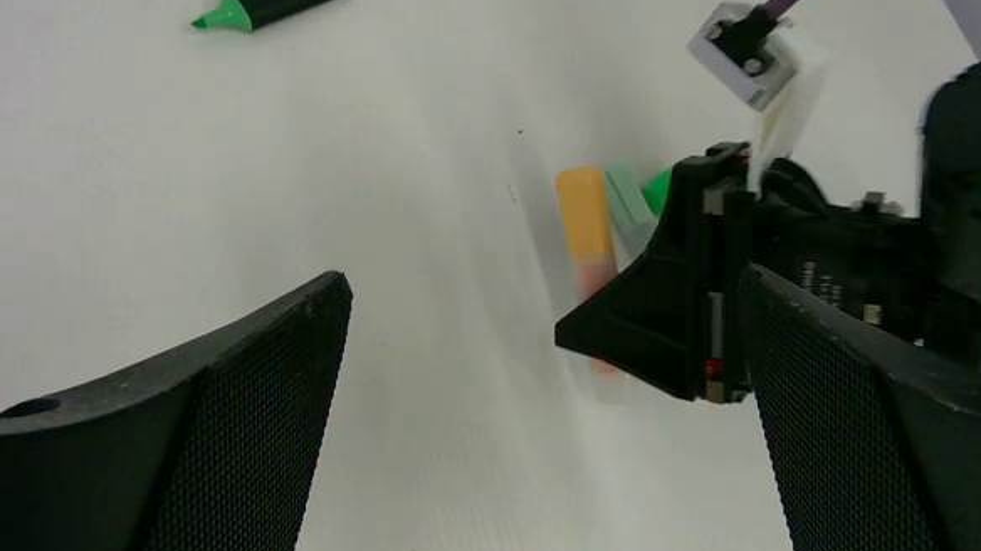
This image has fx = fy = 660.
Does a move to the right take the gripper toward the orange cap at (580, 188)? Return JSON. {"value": true}
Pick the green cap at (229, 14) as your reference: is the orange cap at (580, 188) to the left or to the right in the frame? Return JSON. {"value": "right"}
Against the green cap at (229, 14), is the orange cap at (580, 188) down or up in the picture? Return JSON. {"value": "down"}
